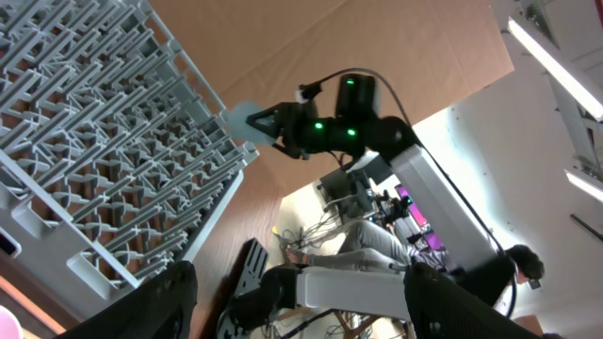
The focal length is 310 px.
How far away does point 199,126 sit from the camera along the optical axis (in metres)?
0.739

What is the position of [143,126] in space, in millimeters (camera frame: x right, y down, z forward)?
(-259, -70, 492)

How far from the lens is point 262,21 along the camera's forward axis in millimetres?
855

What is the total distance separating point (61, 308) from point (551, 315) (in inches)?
212.79

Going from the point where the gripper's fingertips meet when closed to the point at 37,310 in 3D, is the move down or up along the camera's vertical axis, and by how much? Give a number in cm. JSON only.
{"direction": "down", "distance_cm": 11.4}

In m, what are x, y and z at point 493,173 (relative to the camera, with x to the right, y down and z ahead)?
(2.226, 0.049, 3.570)

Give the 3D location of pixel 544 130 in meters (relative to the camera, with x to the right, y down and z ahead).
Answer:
(2.662, -0.434, 3.354)

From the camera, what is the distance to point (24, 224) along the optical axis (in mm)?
303

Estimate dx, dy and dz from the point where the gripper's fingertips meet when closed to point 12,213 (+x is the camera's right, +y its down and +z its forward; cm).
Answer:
(-28.5, 0.9, 20.2)

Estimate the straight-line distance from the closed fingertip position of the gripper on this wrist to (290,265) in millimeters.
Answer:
475

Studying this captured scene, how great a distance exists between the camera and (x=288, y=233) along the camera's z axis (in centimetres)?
278.6

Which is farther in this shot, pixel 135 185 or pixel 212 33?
pixel 212 33

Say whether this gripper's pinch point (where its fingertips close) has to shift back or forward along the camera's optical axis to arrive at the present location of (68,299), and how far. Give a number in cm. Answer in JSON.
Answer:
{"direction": "forward", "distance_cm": 23.9}

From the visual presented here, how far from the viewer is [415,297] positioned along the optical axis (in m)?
0.093

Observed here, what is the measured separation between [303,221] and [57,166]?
2946mm

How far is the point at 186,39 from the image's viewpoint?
0.881 metres

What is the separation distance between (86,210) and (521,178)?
424.2 cm

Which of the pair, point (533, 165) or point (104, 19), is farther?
point (533, 165)

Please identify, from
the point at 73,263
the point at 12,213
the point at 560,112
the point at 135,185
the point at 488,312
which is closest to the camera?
the point at 488,312

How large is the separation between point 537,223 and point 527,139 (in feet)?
3.525

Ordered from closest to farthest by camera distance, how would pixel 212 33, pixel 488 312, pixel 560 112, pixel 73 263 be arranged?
pixel 488 312 → pixel 73 263 → pixel 212 33 → pixel 560 112

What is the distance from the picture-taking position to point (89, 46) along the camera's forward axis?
1.771 feet

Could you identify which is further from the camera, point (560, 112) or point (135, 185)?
point (560, 112)

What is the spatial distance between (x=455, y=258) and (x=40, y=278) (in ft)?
1.639

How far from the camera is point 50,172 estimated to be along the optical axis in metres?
0.331

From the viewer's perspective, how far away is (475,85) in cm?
86.8

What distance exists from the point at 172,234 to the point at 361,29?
0.703 metres
